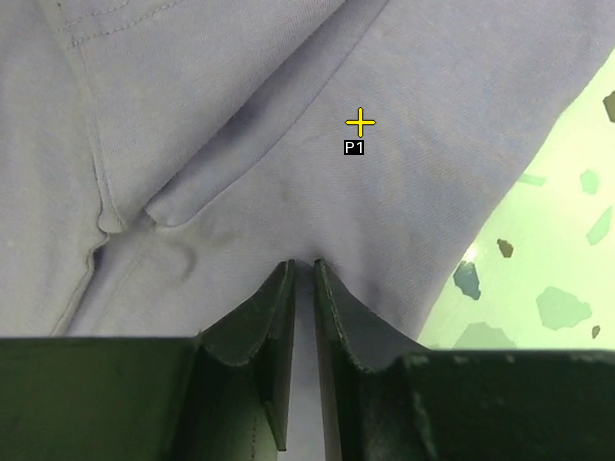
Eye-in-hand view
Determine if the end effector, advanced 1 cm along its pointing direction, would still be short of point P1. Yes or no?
Yes

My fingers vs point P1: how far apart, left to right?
1.9 cm to the right

